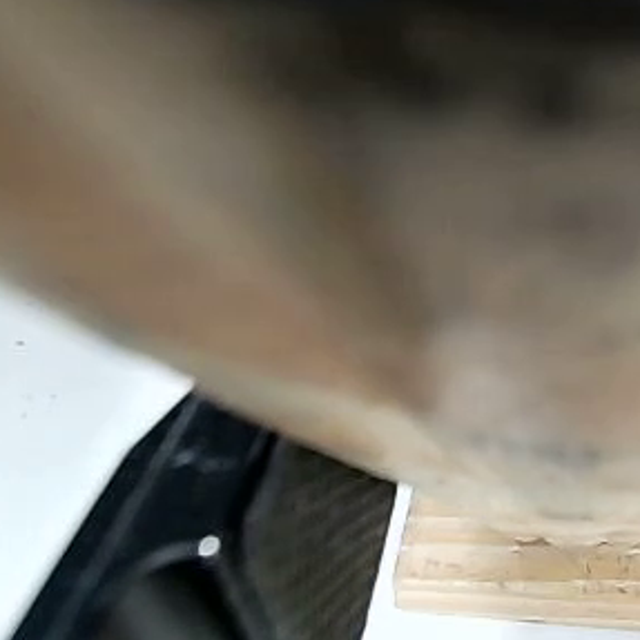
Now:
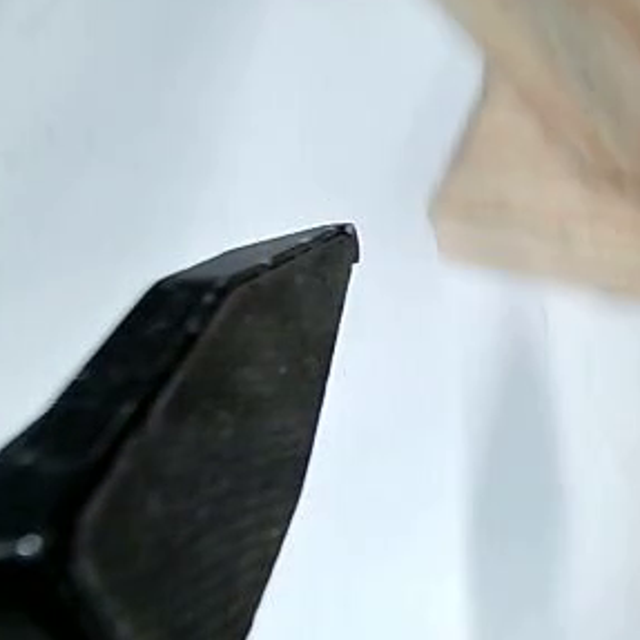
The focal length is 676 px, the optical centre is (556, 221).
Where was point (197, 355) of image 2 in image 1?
on the gripper
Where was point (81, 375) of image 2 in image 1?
on the gripper
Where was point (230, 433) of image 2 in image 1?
on the gripper
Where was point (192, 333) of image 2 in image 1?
on the gripper
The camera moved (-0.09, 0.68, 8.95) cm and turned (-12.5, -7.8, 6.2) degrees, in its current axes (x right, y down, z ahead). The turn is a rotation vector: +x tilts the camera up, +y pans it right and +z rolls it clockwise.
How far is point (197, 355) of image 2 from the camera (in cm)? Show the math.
Match in image 1: it moves with the camera, so can't triangulate
Depth ≈ 6.2 cm
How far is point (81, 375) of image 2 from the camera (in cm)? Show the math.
Match in image 1: it moves with the camera, so can't triangulate
Depth ≈ 6.1 cm
